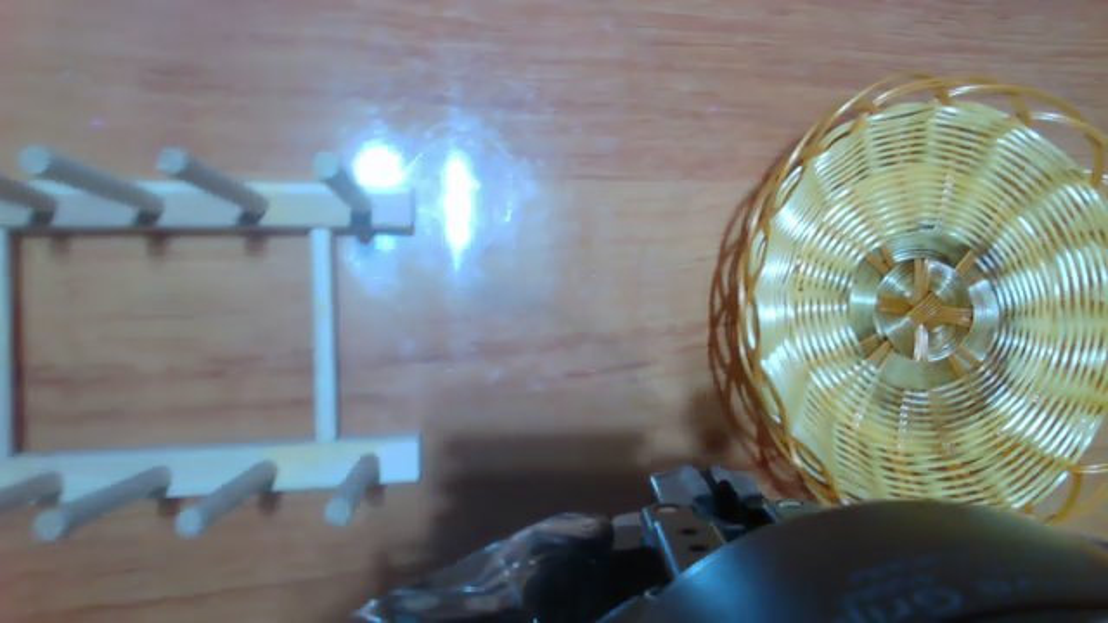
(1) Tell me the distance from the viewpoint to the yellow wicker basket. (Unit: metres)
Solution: About 0.381 meters
